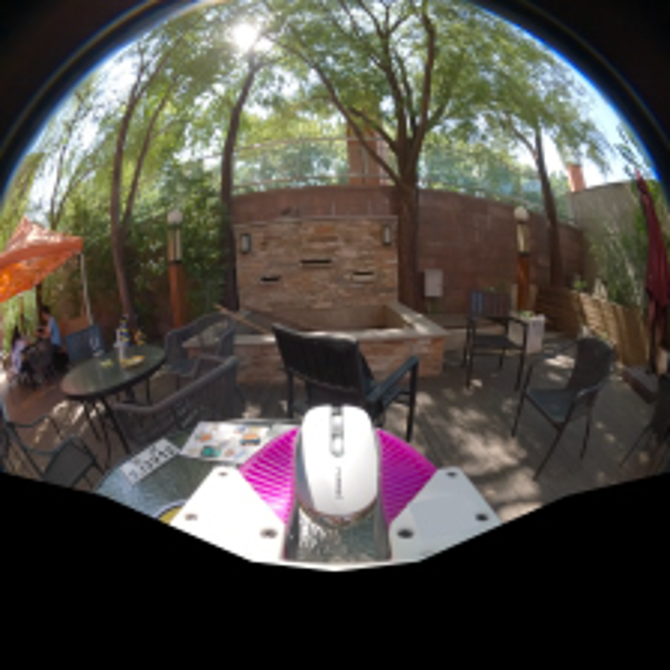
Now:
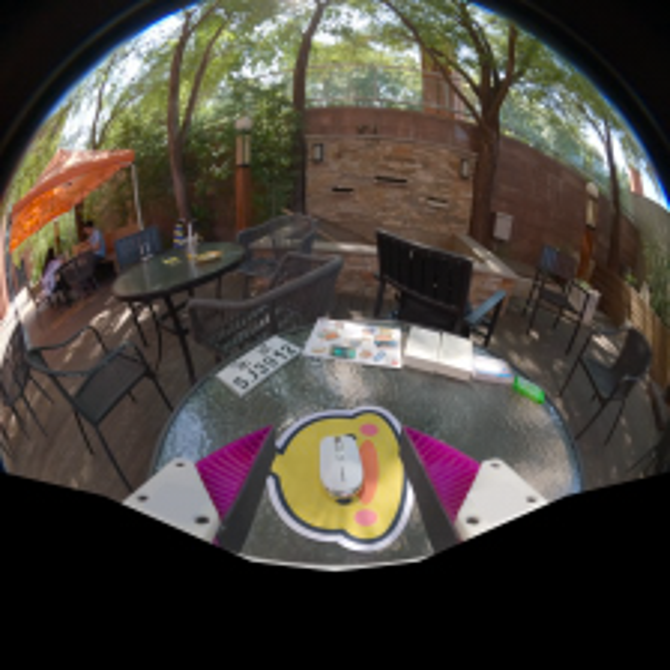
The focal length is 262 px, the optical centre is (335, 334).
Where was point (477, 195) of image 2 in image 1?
[402, 260]
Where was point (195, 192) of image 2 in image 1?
[137, 288]
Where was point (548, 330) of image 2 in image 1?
[492, 373]
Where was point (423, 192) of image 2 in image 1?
[348, 269]
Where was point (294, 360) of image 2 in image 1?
[173, 459]
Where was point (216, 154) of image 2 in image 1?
[154, 247]
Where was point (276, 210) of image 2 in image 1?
[210, 306]
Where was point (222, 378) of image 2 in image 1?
[122, 471]
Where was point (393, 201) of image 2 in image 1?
[320, 283]
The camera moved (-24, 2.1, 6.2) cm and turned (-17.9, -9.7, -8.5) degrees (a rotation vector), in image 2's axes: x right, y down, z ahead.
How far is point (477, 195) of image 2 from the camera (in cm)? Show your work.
Same point in image 1: (402, 260)
Lens distortion: too large to triangulate
Depth by eye ≈ 315.0 cm
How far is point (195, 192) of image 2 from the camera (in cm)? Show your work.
Same point in image 1: (137, 288)
Lens distortion: too large to triangulate
Depth by eye ≈ 335.4 cm
